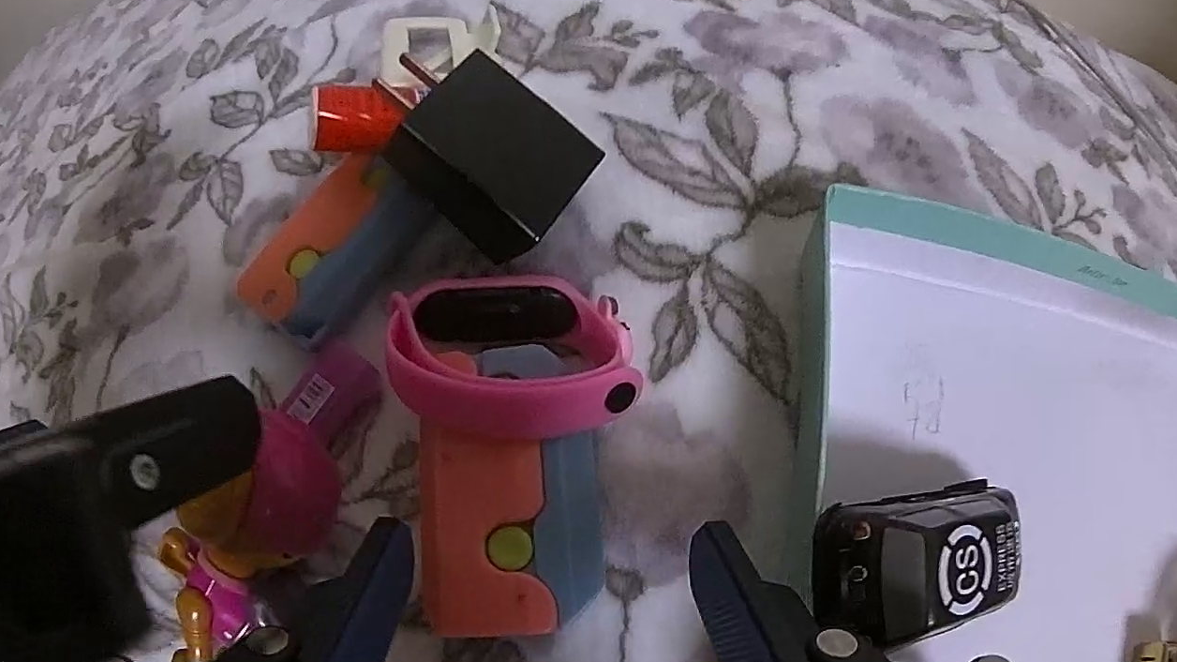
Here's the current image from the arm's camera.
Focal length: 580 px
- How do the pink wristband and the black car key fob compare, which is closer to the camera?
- Going with the black car key fob.
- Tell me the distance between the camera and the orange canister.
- 15.3 centimetres.
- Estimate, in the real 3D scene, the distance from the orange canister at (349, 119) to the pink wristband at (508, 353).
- 8.8 centimetres
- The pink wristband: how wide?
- 5.6 centimetres, roughly.
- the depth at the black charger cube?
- Somewhere near 14.5 centimetres.
